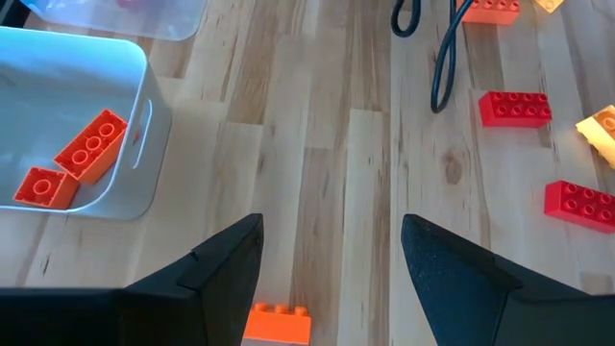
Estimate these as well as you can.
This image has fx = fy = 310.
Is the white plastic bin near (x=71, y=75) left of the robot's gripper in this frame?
Yes.
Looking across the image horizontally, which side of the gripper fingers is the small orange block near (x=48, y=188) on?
Left.
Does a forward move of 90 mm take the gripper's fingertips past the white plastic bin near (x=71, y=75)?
No.
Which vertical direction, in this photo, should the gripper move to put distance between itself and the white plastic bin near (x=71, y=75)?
Down.
